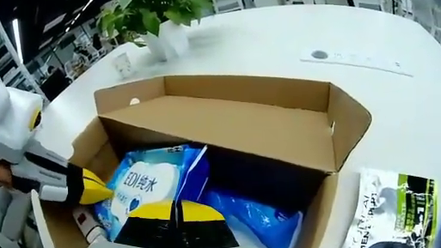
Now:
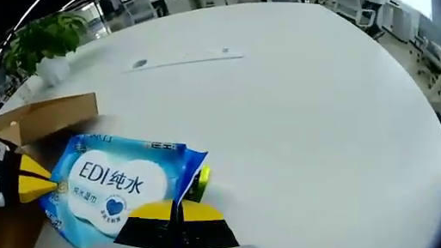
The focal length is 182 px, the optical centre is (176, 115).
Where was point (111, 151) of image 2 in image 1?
moved
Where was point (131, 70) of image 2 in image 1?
[314, 60]
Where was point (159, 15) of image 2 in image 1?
[244, 5]
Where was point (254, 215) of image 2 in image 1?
out of view
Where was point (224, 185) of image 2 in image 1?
out of view
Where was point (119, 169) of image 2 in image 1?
moved
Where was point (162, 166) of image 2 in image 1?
moved
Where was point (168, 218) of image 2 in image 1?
on the gripper
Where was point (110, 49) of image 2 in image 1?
[240, 29]
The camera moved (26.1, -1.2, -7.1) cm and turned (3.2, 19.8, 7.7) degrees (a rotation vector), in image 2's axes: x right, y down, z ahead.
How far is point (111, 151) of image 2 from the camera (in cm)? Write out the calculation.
Match in image 1: it moved, so can't triangulate
Estimated depth ≈ 17.2 cm
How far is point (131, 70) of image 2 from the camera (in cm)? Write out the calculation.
Match in image 1: (314, 60)
Lens distortion: too large to triangulate
Estimated depth ≈ 43.1 cm
